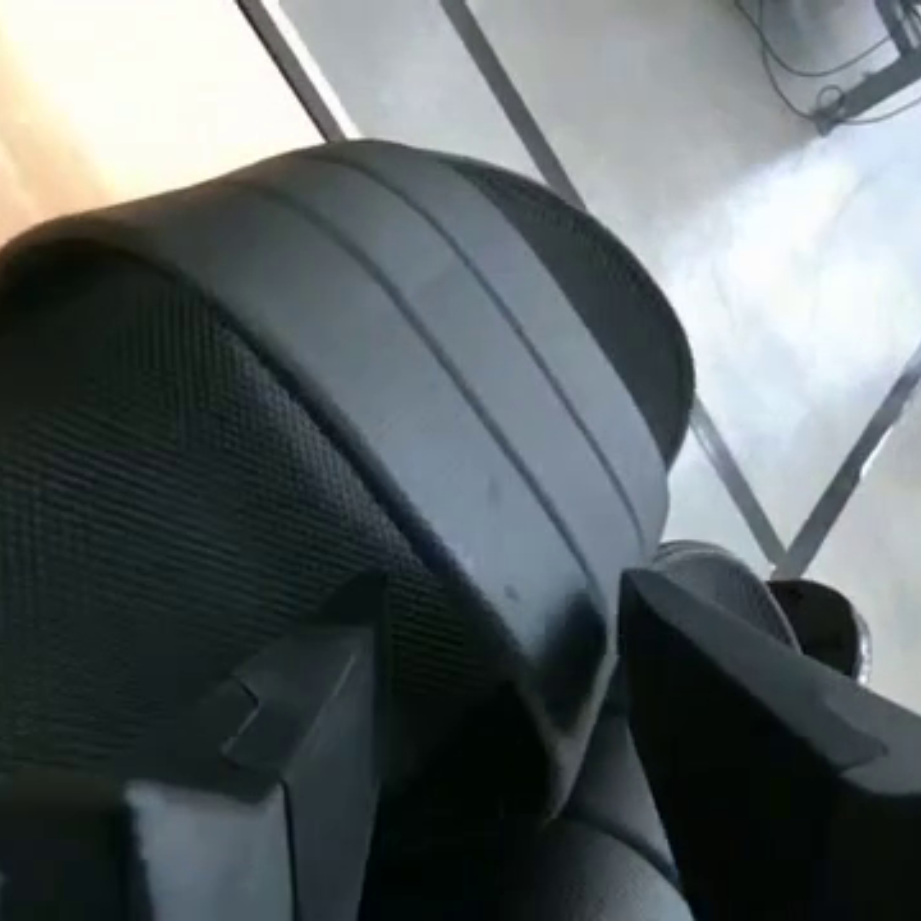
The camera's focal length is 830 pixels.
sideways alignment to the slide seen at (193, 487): left: 3.9 centimetres
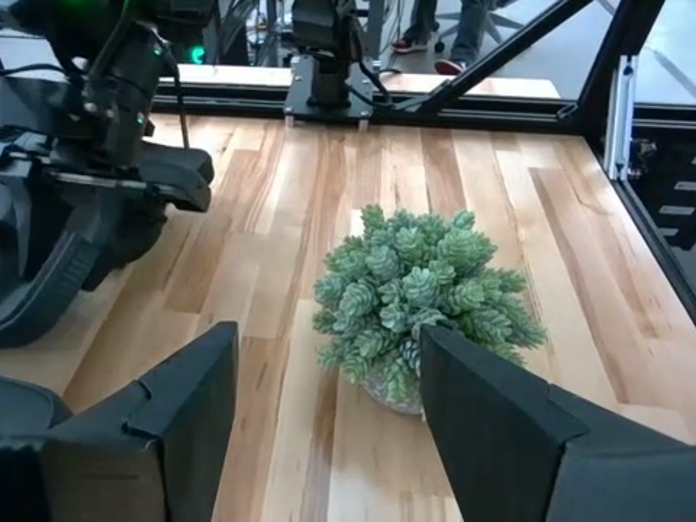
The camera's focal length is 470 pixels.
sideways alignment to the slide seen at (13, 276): left: 24.0 centimetres
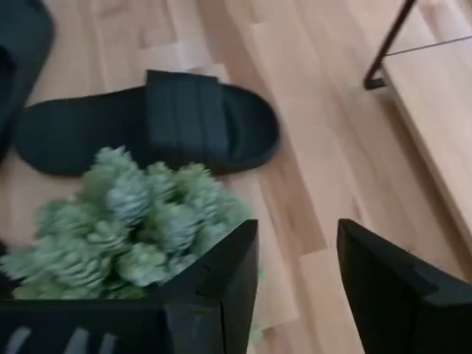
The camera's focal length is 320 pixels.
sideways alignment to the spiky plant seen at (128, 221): left: 8.6 centimetres
